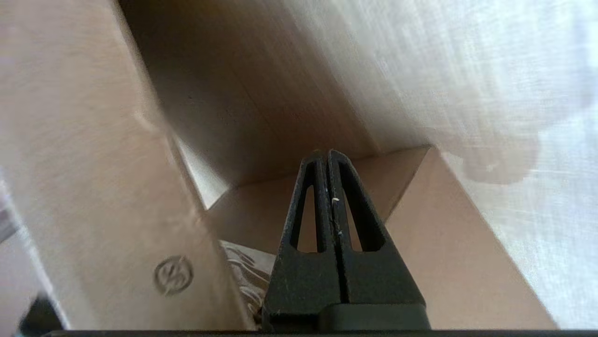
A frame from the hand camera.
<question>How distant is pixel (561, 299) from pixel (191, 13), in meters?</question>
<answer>0.282 meters</answer>
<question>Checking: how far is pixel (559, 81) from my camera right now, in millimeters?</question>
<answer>100 millimeters</answer>
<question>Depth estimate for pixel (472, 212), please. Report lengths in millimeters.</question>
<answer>155 millimeters</answer>
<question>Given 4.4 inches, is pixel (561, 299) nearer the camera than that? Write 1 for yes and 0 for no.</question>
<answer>0</answer>
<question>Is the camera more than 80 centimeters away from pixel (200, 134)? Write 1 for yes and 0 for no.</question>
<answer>0</answer>
